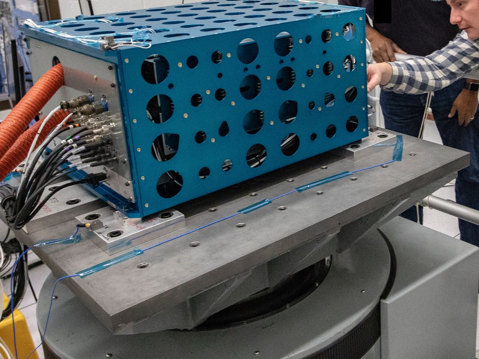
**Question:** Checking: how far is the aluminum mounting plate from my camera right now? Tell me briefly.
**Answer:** Close to 6.6 feet.

